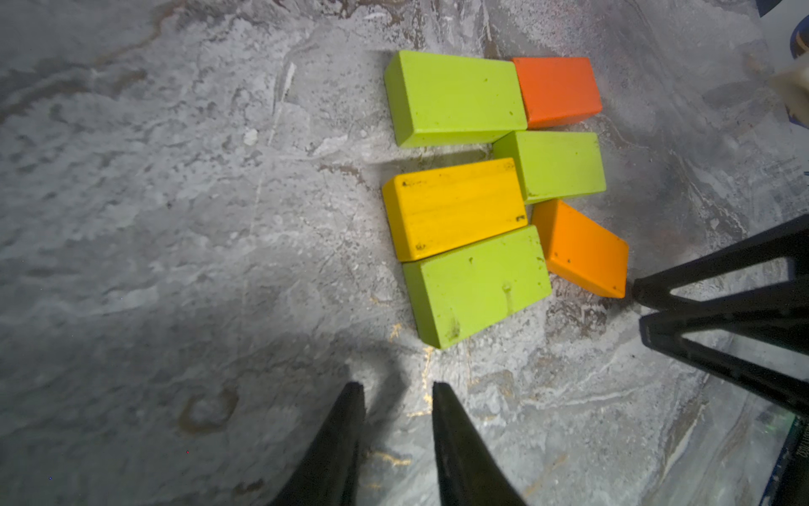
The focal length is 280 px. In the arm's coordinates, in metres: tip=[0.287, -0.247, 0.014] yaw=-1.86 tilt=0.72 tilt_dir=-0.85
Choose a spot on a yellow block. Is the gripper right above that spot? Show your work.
Yellow block: pixel (453, 206)
Going straight down, the gripper lands at: (391, 392)
Error right in the picture ≈ 0.018 m
Error up in the picture ≈ 0.062 m
Picture right, in the arm's axes = (cos(yaw), sin(yaw)) = (cos(-1.86), sin(-1.86)) = (-0.285, -0.958)
Picture up, in the arm's axes = (-sin(yaw), cos(yaw)) = (0.958, -0.285)
Move = error right × picture right + error up × picture up = 0.018 × (-0.285, -0.958) + 0.062 × (0.958, -0.285) = (0.054, -0.035) m
Goal = tip + move = (0.287, -0.247) + (0.054, -0.035) = (0.341, -0.282) m
Distance to move = √(0.054² + (-0.035)²) = 0.064 m
Lined up (within 0.02 m)? 0.064 ≥ 0.02, so no
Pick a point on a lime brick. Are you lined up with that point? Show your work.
Lime brick: pixel (557, 159)
Going straight down, the gripper lands at: (391, 392)
Error right in the picture ≈ 0.075 m
Error up in the picture ≈ 0.088 m
Picture right, in the arm's axes = (cos(yaw), sin(yaw)) = (cos(-1.86), sin(-1.86)) = (-0.285, -0.958)
Picture up, in the arm's axes = (-sin(yaw), cos(yaw)) = (0.958, -0.285)
Move = error right × picture right + error up × picture up = 0.075 × (-0.285, -0.958) + 0.088 × (0.958, -0.285) = (0.063, -0.097) m
Goal = tip + move = (0.287, -0.247) + (0.063, -0.097) = (0.350, -0.344) m
Distance to move = √(0.063² + (-0.097)²) = 0.116 m
Lined up (within 0.02 m)? 0.116 ≥ 0.02, so no
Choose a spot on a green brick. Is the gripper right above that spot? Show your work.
Green brick: pixel (453, 97)
Going straight down, the gripper lands at: (391, 392)
Error right in the picture ≈ 0.019 m
Error up in the picture ≈ 0.102 m
Picture right, in the arm's axes = (cos(yaw), sin(yaw)) = (cos(-1.86), sin(-1.86)) = (-0.285, -0.958)
Picture up, in the arm's axes = (-sin(yaw), cos(yaw)) = (0.958, -0.285)
Move = error right × picture right + error up × picture up = 0.019 × (-0.285, -0.958) + 0.102 × (0.958, -0.285) = (0.092, -0.047) m
Goal = tip + move = (0.287, -0.247) + (0.092, -0.047) = (0.379, -0.294) m
Distance to move = √(0.092² + (-0.047)²) = 0.103 m
Lined up (within 0.02 m)? 0.103 ≥ 0.02, so no
